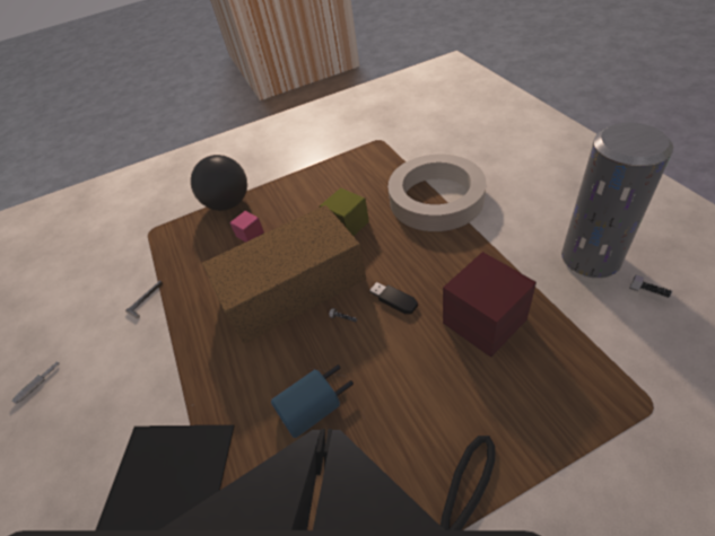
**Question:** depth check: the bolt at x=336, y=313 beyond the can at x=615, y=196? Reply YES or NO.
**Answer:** YES

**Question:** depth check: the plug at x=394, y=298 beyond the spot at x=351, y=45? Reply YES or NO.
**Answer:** NO

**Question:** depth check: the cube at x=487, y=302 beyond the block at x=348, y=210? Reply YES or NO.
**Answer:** NO

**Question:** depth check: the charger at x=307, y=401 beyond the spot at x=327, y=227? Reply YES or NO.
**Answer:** NO

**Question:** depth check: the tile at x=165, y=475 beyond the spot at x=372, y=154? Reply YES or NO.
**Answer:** NO

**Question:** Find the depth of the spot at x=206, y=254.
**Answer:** 0.516 metres, roughly.

